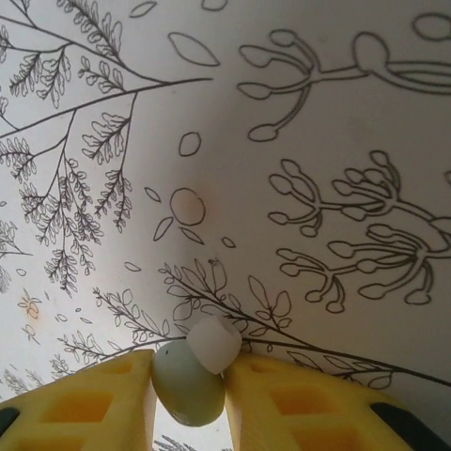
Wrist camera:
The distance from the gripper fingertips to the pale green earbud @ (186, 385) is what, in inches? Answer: ~0.4 in.
